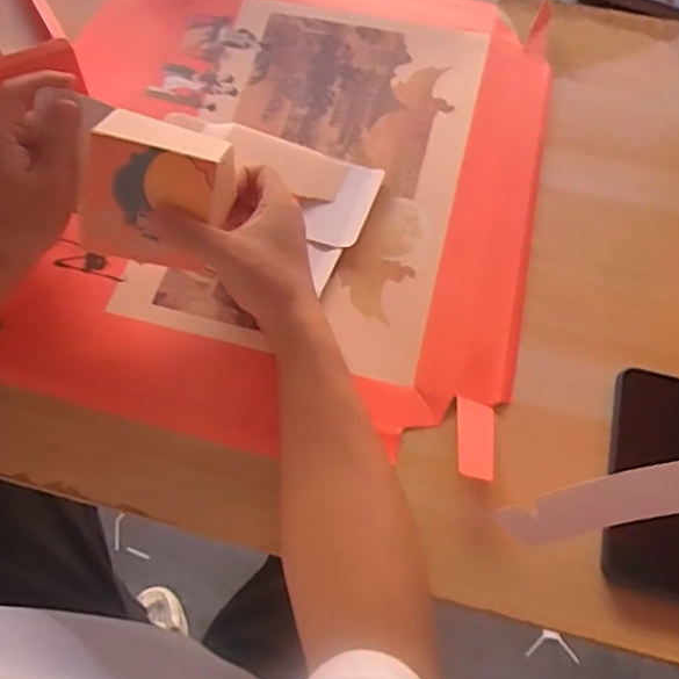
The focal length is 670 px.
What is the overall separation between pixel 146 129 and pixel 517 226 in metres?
0.311

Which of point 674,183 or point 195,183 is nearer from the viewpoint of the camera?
point 195,183

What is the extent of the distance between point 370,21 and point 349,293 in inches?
11.63

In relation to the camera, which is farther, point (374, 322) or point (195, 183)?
point (374, 322)

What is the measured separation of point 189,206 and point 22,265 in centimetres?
13.4

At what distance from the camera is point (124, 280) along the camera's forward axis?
55.3 centimetres

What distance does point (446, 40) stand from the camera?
0.634 m

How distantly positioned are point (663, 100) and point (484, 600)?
0.494 m

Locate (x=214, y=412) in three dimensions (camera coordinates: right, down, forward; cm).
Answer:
(-9.8, 5.7, 53.3)

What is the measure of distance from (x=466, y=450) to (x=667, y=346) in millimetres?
199

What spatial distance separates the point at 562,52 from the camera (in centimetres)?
65.5

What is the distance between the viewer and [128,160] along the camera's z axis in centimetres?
44.3

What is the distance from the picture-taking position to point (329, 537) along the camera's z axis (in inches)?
16.28

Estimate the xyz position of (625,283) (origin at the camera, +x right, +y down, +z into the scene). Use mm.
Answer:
(242, -47, 562)

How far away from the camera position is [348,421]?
440 millimetres

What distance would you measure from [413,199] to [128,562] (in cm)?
90.1

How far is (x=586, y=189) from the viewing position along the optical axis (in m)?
0.602

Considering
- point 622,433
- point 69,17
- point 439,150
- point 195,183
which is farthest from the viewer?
point 69,17

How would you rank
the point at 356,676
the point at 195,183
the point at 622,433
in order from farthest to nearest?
the point at 622,433 > the point at 195,183 > the point at 356,676

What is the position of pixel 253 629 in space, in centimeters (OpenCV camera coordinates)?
(-7.8, 26.5, 63.6)

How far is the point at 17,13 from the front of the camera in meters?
0.649

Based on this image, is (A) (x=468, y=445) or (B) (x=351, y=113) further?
(B) (x=351, y=113)

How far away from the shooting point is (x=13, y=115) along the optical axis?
1.507 ft
